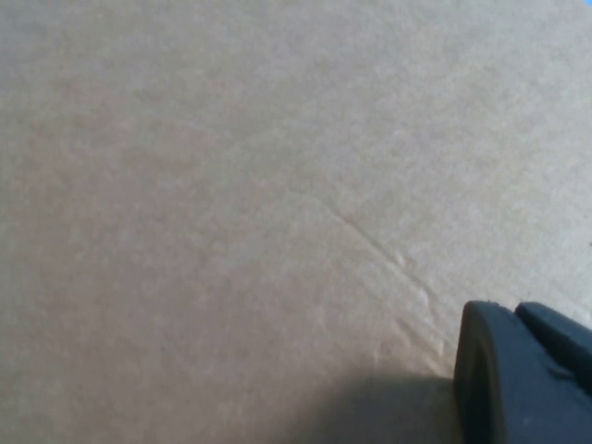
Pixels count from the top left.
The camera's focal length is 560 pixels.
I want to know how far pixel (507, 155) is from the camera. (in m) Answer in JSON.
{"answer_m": 0.183}

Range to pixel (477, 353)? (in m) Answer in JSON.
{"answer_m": 0.103}

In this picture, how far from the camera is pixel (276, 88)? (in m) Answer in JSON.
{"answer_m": 0.183}

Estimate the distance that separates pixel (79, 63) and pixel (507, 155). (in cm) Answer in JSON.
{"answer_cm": 13.8}

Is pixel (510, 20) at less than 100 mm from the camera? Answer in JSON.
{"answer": false}

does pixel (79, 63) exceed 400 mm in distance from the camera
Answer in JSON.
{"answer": false}

